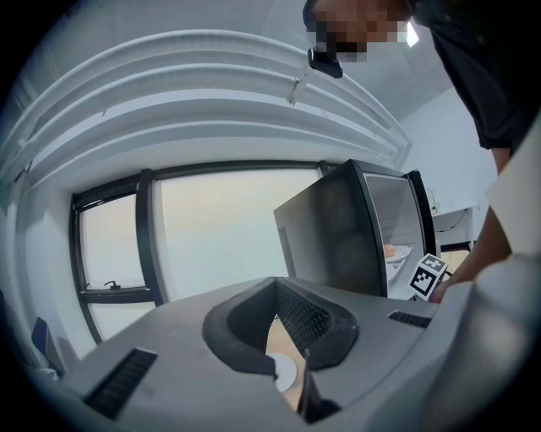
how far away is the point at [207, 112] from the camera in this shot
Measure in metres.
approx. 0.676 metres

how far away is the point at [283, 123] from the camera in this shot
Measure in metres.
approx. 0.916 metres

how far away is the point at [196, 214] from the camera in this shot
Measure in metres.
approx. 0.851 metres

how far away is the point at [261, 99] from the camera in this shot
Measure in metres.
approx. 0.709 metres

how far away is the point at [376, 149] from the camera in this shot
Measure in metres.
approx. 1.504 metres

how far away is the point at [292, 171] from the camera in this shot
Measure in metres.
approx. 1.221 metres

